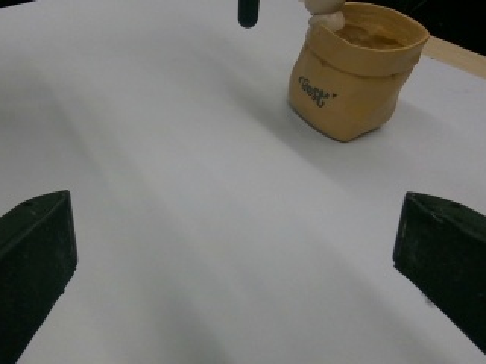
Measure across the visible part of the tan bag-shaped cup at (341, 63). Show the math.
Actual size ≈ 7.5 cm
Edge pixels: (302, 45), (398, 90)
Size in the image = √((398 − 302)² + (90 − 45)²) = 106 px
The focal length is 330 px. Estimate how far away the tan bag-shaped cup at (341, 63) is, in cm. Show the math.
Distance from the camera = focal length × actual size / size in the image = 330 × 7.5 / 106 = 23.3 cm
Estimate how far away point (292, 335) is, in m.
0.163
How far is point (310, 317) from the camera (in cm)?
16.9
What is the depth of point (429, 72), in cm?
32.8
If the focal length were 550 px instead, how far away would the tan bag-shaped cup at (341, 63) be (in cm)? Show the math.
Distance from the camera = focal length × actual size / size in the image = 550 × 7.5 / 106 = 38.9 cm
